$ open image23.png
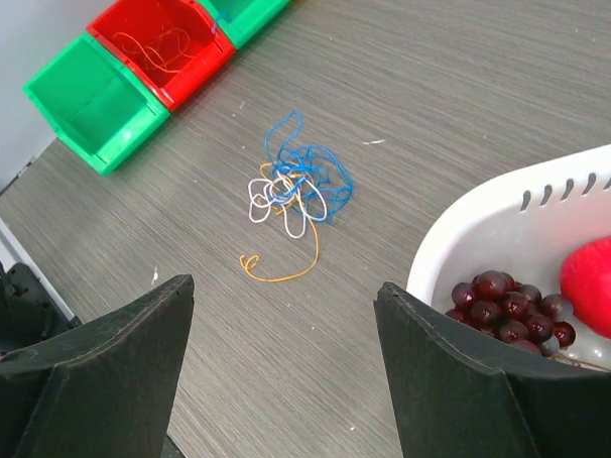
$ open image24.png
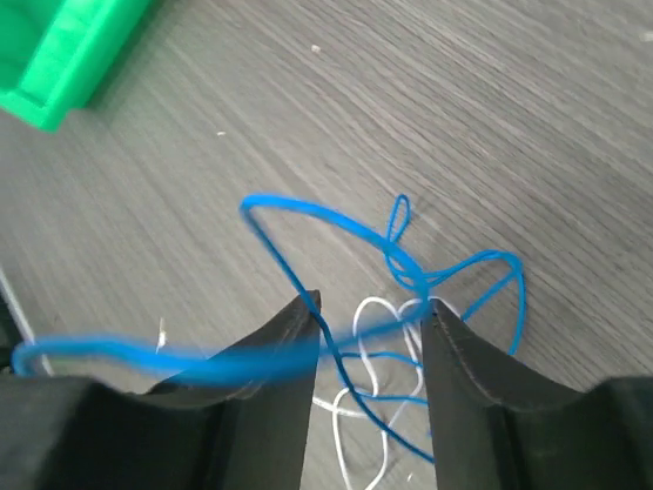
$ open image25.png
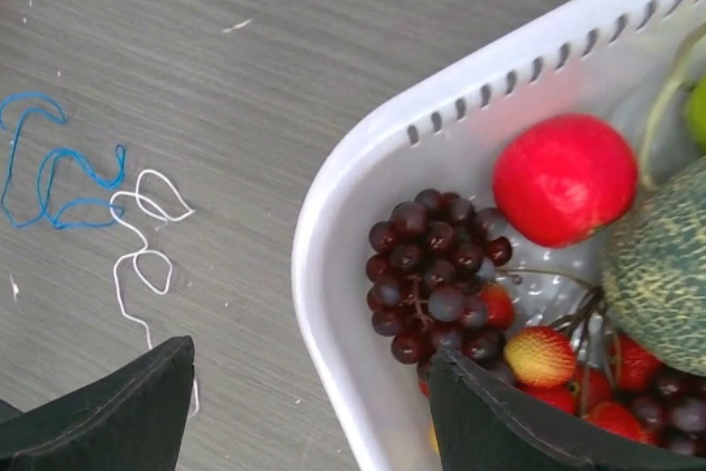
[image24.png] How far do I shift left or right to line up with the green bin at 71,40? 0.18 metres left
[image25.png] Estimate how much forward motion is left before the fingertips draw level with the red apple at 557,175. 0.15 metres
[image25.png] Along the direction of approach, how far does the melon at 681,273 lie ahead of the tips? 0.08 metres
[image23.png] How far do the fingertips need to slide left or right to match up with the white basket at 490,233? 0.13 metres right
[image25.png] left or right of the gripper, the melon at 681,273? right
